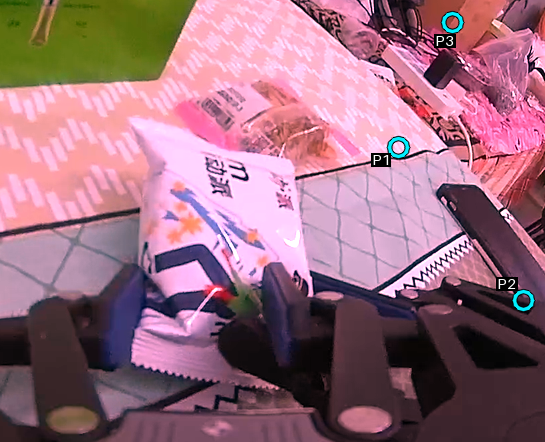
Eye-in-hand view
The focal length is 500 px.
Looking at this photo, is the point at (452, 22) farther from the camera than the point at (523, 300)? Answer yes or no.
yes
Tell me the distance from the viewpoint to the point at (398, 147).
41.2 cm
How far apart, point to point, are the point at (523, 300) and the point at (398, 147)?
23.5 cm
